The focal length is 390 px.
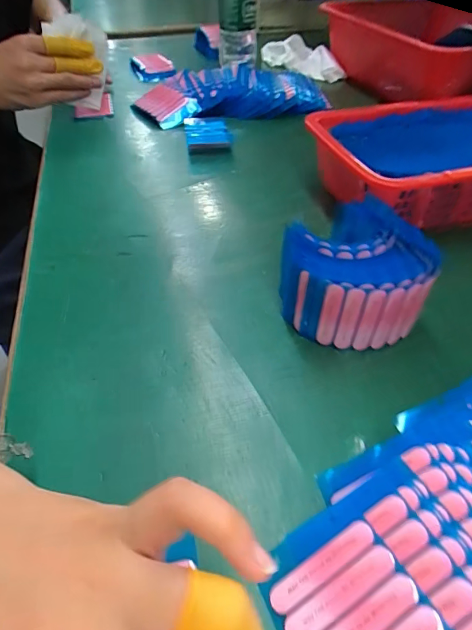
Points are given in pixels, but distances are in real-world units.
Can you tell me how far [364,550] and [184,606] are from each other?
0.286 ft

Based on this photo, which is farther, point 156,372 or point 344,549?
point 156,372

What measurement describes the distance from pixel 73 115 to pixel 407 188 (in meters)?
0.499

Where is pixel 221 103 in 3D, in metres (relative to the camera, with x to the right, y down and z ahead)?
(-0.020, -0.295, 0.549)

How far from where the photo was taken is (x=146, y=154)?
0.488 metres

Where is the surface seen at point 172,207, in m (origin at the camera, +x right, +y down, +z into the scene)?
(-0.063, -0.106, 0.388)

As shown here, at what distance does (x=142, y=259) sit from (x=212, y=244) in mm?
62

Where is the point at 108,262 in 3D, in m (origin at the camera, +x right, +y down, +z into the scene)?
(-0.107, -0.043, 0.328)

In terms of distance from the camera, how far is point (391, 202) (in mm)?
318

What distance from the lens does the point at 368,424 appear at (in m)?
0.226

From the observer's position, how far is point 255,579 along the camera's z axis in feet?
0.408

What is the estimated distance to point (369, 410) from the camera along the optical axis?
232 millimetres

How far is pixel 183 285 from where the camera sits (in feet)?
1.001

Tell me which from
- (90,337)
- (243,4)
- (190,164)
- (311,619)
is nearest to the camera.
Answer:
(311,619)

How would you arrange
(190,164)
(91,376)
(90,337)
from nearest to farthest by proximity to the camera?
(91,376)
(90,337)
(190,164)

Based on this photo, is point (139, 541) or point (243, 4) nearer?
point (139, 541)

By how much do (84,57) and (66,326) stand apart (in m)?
0.435

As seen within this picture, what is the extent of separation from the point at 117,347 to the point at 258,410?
0.344ft

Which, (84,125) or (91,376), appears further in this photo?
(84,125)

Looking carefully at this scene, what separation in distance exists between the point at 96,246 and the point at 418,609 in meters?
0.320

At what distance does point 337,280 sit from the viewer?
23.0cm

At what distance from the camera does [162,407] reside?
0.758 ft

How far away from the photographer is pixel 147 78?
71.3 cm
